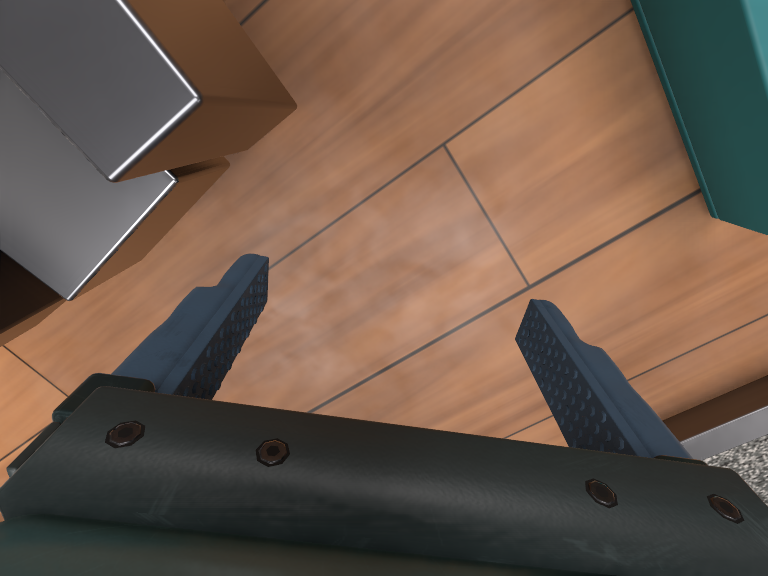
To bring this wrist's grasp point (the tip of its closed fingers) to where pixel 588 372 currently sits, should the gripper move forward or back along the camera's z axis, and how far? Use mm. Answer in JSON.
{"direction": "back", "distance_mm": 40}

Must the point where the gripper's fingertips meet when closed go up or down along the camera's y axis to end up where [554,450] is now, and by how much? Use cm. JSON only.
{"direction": "down", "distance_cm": 2.3}

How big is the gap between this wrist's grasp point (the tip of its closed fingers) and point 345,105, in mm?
145

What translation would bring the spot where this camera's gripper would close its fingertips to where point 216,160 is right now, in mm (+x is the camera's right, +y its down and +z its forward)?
(-85, -65, 30)

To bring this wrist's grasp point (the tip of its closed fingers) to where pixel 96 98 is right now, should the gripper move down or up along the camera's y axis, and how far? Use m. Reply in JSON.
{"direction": "up", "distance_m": 0.049}

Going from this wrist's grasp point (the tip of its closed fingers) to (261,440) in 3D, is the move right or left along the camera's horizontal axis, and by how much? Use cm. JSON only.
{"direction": "left", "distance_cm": 2.4}

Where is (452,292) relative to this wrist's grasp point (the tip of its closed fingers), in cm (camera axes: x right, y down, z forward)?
(4.5, -0.1, 13.3)

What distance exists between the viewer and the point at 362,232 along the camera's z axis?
26.8 centimetres

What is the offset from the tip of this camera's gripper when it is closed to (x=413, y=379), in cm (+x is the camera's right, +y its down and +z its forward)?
(1.9, 7.1, 16.6)

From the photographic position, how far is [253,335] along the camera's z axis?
0.304 m

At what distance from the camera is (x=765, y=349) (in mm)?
300

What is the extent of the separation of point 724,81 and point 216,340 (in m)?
0.246

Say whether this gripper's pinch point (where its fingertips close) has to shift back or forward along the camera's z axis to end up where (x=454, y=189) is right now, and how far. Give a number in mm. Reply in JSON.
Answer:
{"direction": "forward", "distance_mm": 102}

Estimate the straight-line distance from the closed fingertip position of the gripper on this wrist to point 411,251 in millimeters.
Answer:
125

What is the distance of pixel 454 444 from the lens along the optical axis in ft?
0.208

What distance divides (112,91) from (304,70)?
16.2 centimetres

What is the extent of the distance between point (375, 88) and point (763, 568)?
0.245 m

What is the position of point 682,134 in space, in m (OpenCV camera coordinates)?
(0.179, -0.092, 0.232)

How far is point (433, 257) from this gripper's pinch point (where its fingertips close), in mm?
128

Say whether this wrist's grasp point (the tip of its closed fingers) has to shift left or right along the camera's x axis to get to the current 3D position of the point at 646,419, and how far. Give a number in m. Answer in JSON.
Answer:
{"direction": "right", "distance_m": 0.060}
